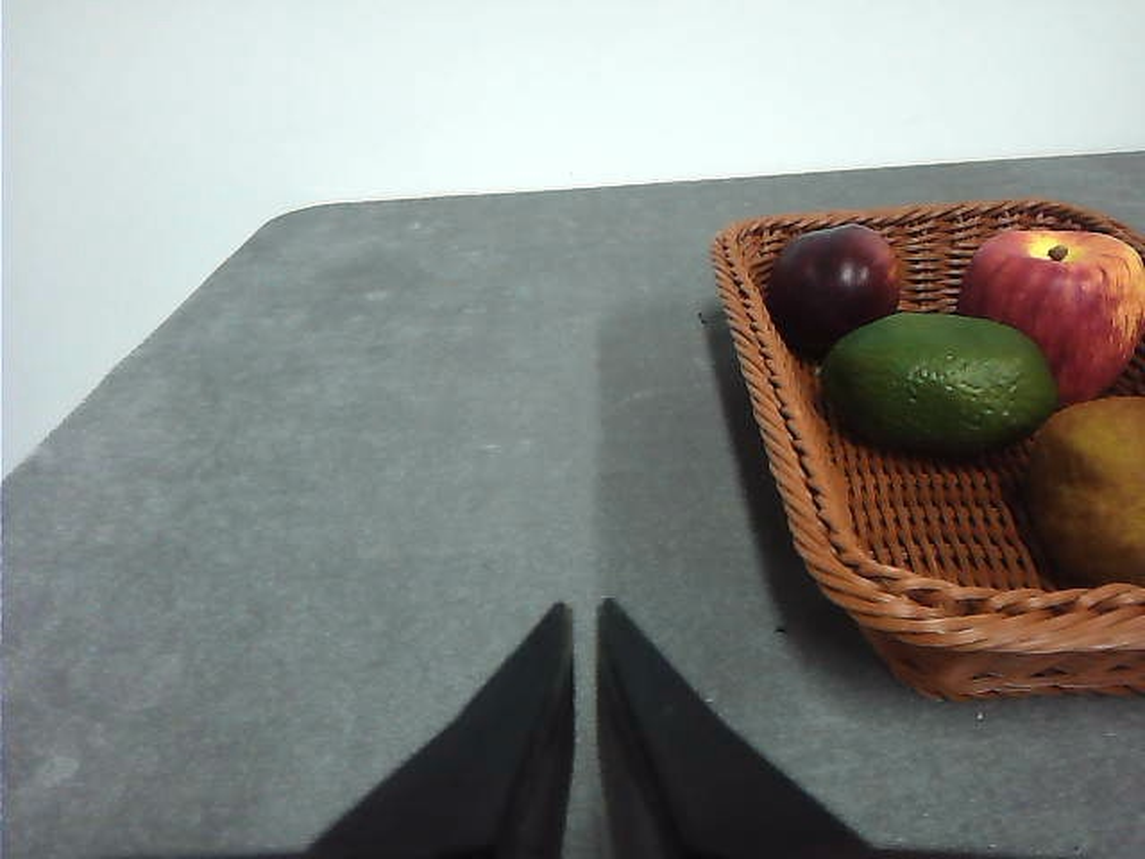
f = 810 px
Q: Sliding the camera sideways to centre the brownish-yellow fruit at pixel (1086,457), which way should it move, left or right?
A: right
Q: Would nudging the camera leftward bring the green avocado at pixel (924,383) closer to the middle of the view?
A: no
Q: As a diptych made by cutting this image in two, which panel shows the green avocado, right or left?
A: right
